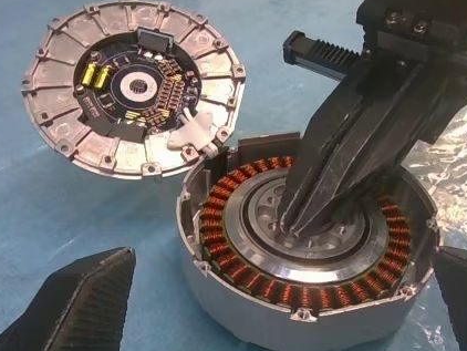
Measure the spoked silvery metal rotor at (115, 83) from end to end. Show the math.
Actual size ≈ 8.5 cm
Opposite edges: (32, 63), (236, 114)
Size in the image = √((236 − 32)² + (114 − 63)²) = 210 px
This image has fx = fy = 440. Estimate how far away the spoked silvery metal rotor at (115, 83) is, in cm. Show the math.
Depth = focal length × actual size / size in the image = 440 × 8.5 / 210 = 17.8 cm
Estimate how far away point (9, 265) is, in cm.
18.3
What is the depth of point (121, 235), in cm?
19.7
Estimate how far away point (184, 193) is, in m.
0.161
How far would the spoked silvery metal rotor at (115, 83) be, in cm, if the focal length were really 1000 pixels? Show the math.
Depth = focal length × actual size / size in the image = 1000 × 8.5 / 210 = 40.5 cm
